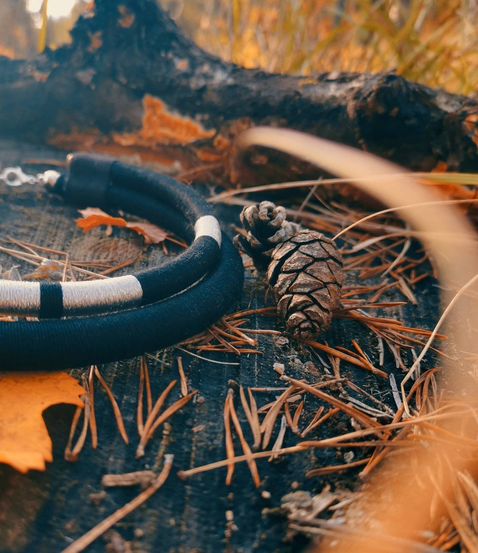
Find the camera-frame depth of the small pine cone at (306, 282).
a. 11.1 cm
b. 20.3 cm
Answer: b.
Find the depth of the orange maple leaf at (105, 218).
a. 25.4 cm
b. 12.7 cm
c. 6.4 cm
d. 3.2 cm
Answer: a.
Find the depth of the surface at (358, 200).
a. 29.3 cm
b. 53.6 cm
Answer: a.
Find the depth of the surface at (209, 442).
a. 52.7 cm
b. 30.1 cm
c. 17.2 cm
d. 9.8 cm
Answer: c.
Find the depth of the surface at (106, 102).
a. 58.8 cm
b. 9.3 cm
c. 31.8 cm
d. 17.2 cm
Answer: c.
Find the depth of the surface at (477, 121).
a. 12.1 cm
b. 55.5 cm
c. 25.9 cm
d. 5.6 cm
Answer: c.
